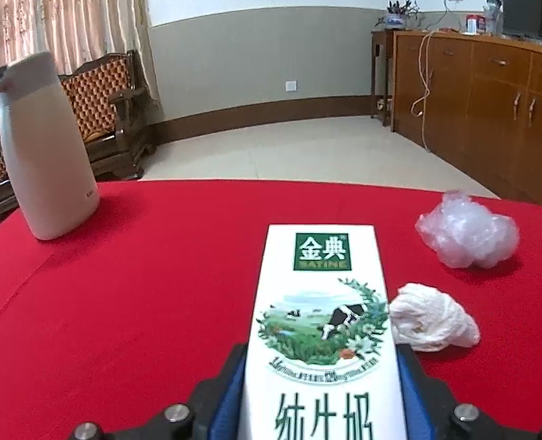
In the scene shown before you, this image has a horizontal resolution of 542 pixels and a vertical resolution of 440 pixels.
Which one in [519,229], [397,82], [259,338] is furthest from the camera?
[397,82]

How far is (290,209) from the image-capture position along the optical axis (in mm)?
364

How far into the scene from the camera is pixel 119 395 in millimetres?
181

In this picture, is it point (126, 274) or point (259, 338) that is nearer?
point (259, 338)

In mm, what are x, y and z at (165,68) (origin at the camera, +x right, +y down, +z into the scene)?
(-826, -1166, 2179)

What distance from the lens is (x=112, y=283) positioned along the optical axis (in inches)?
11.34

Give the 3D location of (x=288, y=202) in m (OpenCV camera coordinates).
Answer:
(0.020, -0.021, 0.378)

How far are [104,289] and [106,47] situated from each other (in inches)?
98.16

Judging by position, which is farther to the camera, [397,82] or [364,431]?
[397,82]

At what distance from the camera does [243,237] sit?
0.325 meters

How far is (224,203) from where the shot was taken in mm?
397

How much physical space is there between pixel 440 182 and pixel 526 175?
0.455m

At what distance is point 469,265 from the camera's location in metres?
0.230

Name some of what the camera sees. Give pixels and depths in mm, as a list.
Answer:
- round red-clothed desk (118, 321): 243 mm

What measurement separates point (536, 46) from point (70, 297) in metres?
1.545

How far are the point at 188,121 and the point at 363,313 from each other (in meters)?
2.541

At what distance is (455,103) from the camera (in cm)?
142.8

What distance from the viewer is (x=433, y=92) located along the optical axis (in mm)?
1591
